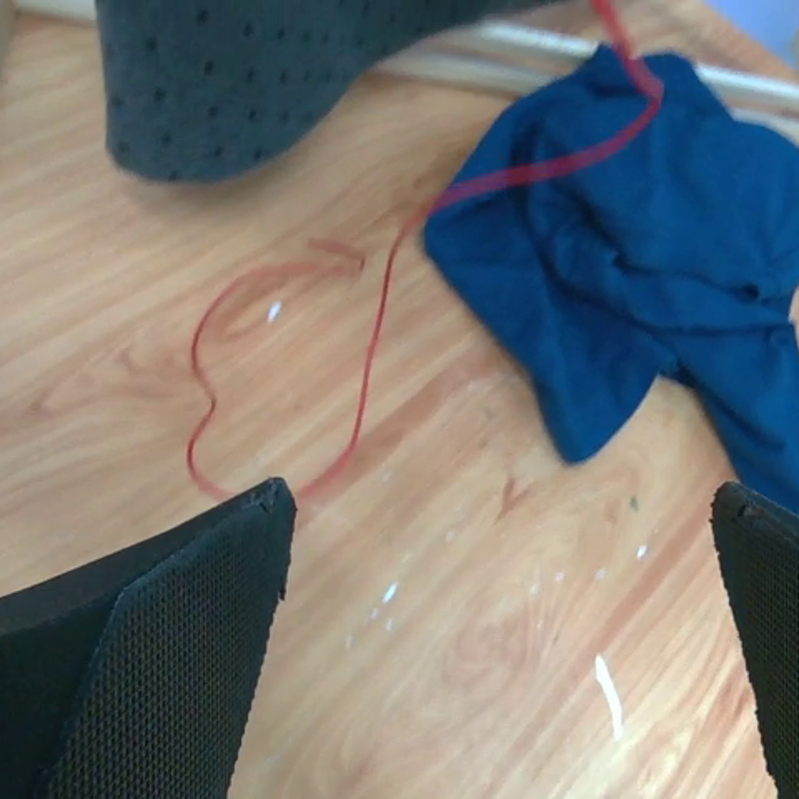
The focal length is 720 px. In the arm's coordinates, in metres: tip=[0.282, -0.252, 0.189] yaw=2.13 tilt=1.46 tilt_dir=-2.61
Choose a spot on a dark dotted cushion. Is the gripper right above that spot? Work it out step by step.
Dark dotted cushion: pixel (228, 70)
Where the gripper would land: (393, 683)
Gap right in the picture ≈ -0.105 m
Gap up in the picture ≈ 0.215 m
Picture right, in the arm's axes = (cos(yaw), sin(yaw)) = (cos(2.13), sin(2.13)) = (-0.531, 0.848)
Picture up, in the arm's axes = (-sin(yaw), cos(yaw)) = (-0.848, -0.531)
Move = gap right × picture right + gap up × picture up = -0.105 × (-0.531, 0.848) + 0.215 × (-0.848, -0.531) = (-0.127, -0.203) m
Goal = tip + move = (0.282, -0.252) + (-0.127, -0.203) = (0.155, -0.455) m
Length of the move = √((-0.127)² + (-0.203)²) = 0.239 m
Lined up (within 0.02 m)? 0.239 ≥ 0.02, so no
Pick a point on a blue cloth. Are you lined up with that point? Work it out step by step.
Blue cloth: pixel (630, 265)
Where the gripper would land: (393, 683)
Gap right in the picture ≈ 0.107 m
Gap up in the picture ≈ 0.228 m
Picture right, in the arm's axes = (cos(yaw), sin(yaw)) = (cos(2.13), sin(2.13)) = (-0.531, 0.848)
Picture up, in the arm's axes = (-sin(yaw), cos(yaw)) = (-0.848, -0.531)
Move = gap right × picture right + gap up × picture up = 0.107 × (-0.531, 0.848) + 0.228 × (-0.848, -0.531) = (-0.250, -0.030) m
Goal = tip + move = (0.282, -0.252) + (-0.250, -0.030) = (0.032, -0.282) m
Length of the move = √((-0.250)² + (-0.030)²) = 0.252 m
Lined up (within 0.02 m)? 0.252 ≥ 0.02, so no
